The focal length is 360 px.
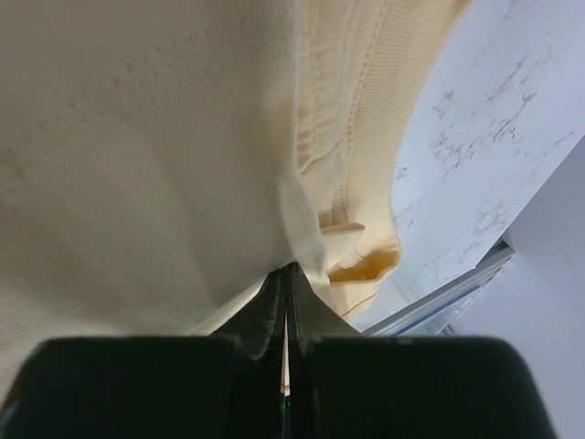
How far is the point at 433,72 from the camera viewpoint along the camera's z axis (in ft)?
0.352

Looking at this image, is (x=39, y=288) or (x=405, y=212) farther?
(x=405, y=212)

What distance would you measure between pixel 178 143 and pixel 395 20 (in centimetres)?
6.0

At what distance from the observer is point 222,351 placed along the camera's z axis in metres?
0.034

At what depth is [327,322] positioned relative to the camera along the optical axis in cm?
8.6

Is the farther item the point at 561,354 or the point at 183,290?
the point at 561,354

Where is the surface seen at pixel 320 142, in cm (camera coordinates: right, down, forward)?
(0.9, -2.3, 10.5)

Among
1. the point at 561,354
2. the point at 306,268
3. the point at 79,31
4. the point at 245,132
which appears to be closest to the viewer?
the point at 79,31

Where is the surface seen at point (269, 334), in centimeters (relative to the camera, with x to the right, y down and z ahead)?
(-0.5, 2.5, 7.8)

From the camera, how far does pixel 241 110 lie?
82mm

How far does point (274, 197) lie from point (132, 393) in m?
0.082

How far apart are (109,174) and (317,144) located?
2.24 inches

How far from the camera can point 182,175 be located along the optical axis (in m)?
0.086

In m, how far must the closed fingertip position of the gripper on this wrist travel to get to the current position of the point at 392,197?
0.057

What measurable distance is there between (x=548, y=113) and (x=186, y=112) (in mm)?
177

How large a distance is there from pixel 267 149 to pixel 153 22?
4.1 cm

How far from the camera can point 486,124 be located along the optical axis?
14.9cm

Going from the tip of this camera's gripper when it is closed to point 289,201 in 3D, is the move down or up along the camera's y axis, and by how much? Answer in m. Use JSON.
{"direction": "up", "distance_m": 0.027}

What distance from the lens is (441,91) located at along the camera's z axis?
0.381 feet

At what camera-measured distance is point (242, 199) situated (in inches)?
4.05

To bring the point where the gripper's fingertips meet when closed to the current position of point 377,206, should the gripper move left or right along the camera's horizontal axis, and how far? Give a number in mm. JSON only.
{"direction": "right", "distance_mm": 38}

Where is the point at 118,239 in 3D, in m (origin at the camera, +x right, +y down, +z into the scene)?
(-0.044, 0.005, 0.090)

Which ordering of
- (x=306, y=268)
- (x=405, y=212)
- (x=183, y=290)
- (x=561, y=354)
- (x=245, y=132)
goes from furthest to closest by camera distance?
(x=561, y=354), (x=405, y=212), (x=306, y=268), (x=183, y=290), (x=245, y=132)

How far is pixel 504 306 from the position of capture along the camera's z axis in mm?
494

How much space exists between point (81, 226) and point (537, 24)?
146 millimetres

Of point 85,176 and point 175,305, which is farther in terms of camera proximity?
point 175,305

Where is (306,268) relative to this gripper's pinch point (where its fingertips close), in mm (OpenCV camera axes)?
(9, 0, 3)
